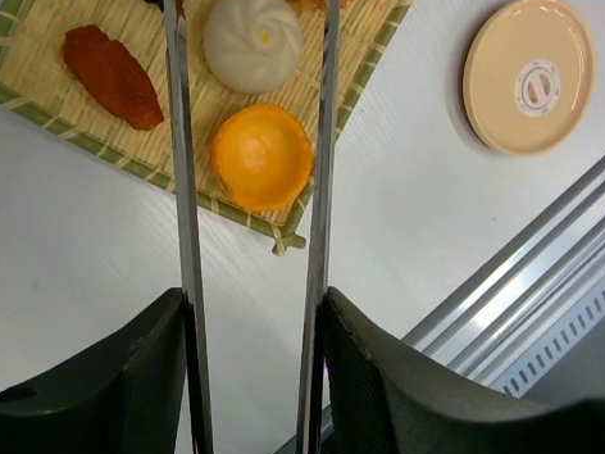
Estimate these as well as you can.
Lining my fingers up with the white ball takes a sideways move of 0.1 centimetres to the left.
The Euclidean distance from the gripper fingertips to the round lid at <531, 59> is 34.3 centimetres.
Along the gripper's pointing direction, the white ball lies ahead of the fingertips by 18.0 centimetres.
